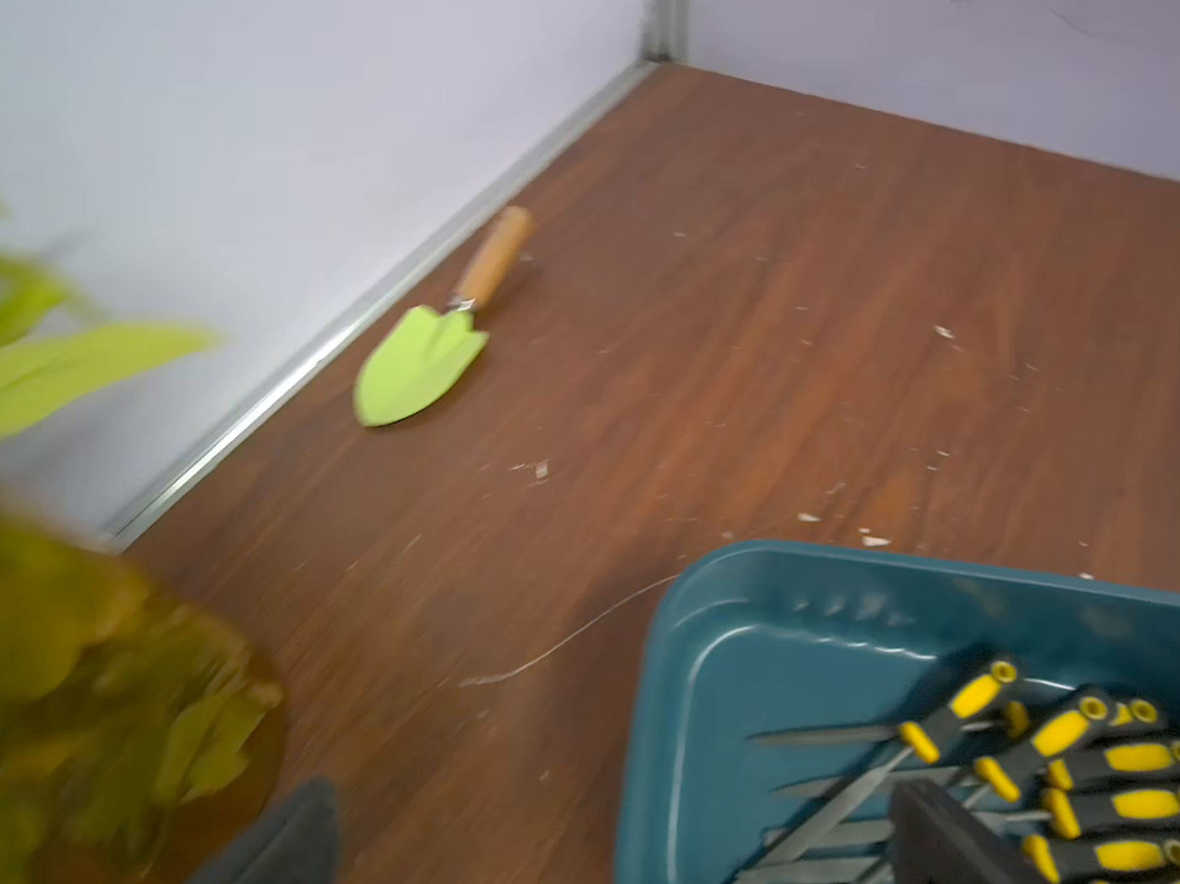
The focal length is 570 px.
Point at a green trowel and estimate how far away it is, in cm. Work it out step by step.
Location: (429, 347)
Endpoints: (365, 425), (533, 223)
Span in pixels = sqrt((533 - 365)**2 + (425 - 223)**2) = 263 px
Real span ~ 19.0 cm
Depth = focal length * real span / span in pixels = 570 * 19.0 / 263 = 41.2 cm
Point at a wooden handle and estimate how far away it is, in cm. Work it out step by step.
Location: (513, 227)
Endpoints: (469, 302), (523, 208)
Span in pixels = sqrt((523 - 469)**2 + (302 - 208)**2) = 108 px
Real span ~ 8.1 cm
Depth = focal length * real span / span in pixels = 570 * 8.1 / 108 = 42.8 cm
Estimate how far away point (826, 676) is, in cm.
27.4
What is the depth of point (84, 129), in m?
0.301
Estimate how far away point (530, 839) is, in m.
0.253
